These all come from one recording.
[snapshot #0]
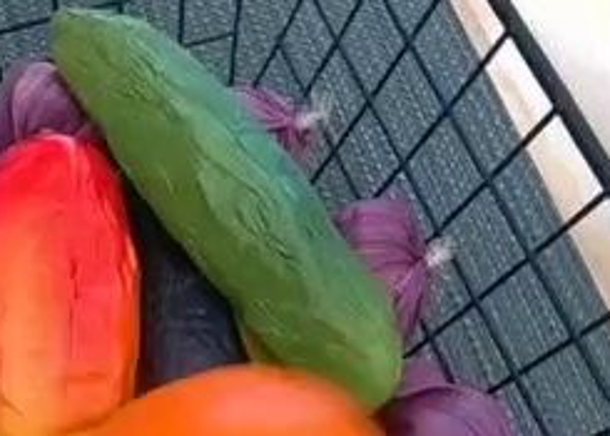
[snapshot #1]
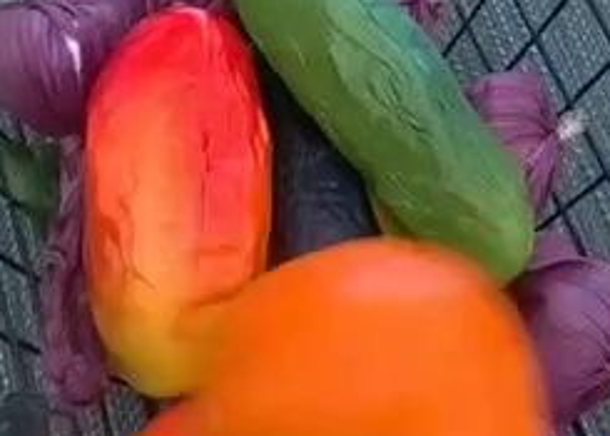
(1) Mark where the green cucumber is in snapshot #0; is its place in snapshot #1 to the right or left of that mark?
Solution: right
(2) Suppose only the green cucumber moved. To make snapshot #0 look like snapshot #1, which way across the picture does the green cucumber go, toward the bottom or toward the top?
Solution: toward the top
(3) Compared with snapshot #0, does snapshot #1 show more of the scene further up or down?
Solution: down
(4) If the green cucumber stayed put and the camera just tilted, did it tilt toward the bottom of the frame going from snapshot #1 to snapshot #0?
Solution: no
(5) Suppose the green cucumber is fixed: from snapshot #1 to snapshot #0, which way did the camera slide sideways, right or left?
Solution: right
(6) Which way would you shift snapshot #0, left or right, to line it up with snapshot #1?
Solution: right
